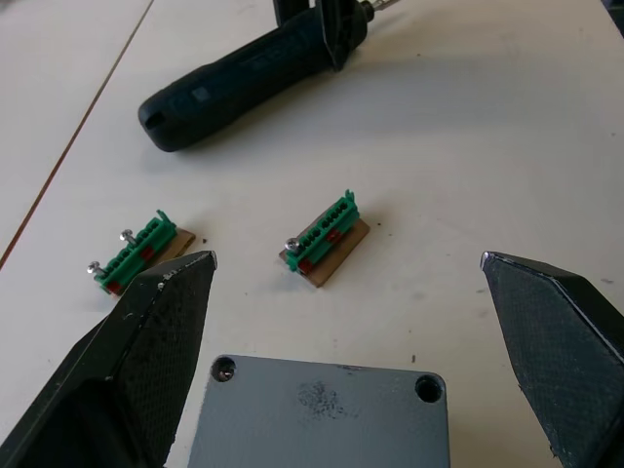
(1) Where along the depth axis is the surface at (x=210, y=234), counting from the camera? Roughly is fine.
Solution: ~216 mm
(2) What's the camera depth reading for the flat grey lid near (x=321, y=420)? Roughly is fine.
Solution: ~108 mm
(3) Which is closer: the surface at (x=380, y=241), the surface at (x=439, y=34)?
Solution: The surface at (x=380, y=241)
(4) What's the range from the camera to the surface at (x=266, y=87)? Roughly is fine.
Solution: ~250 mm
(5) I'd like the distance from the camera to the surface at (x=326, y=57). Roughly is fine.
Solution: ~256 mm
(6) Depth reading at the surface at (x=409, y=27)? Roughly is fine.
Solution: ~296 mm
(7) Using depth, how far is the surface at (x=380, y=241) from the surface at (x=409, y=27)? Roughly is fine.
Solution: ~193 mm
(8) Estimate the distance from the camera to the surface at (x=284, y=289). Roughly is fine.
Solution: ~193 mm
